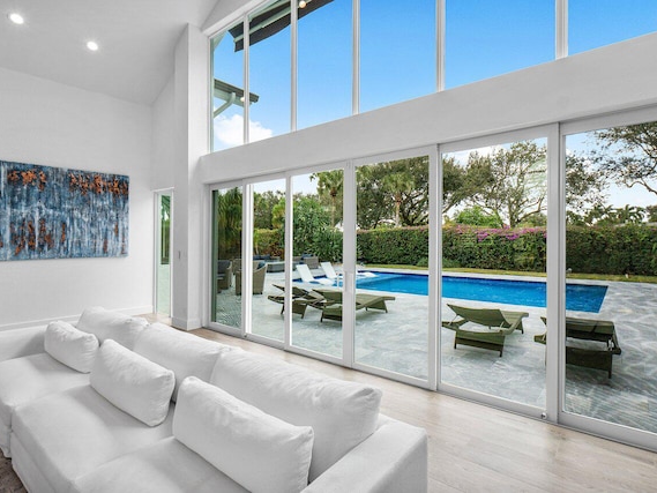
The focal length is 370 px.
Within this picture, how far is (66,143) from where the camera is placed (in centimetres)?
563

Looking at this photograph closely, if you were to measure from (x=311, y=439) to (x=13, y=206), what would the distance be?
19.0 feet

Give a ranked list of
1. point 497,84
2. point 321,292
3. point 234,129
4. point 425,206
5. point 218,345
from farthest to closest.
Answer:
point 234,129 > point 321,292 > point 425,206 > point 497,84 > point 218,345

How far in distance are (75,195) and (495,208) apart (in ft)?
19.1

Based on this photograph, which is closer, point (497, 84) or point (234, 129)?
point (497, 84)

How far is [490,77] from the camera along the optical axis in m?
2.86

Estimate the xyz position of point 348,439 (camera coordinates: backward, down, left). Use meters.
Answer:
(-1.37, 0.72, -0.07)

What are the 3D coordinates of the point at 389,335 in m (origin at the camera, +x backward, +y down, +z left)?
(-3.56, 0.87, -0.60)

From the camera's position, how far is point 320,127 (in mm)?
4023

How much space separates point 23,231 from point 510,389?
6193 millimetres

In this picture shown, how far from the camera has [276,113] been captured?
187 inches

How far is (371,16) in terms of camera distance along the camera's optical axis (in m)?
3.77

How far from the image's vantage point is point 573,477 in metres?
1.99

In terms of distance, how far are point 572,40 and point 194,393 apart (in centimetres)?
329

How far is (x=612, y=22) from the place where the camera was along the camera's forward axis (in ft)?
7.89

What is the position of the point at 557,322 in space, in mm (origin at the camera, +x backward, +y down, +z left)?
(-2582, 550, -1652)

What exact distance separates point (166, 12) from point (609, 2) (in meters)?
5.19

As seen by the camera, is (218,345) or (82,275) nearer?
(218,345)

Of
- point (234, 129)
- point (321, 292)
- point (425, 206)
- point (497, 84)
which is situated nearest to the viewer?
point (497, 84)

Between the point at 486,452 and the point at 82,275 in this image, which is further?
the point at 82,275

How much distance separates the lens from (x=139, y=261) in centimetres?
639

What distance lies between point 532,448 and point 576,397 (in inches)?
21.7

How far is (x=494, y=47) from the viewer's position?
294 centimetres
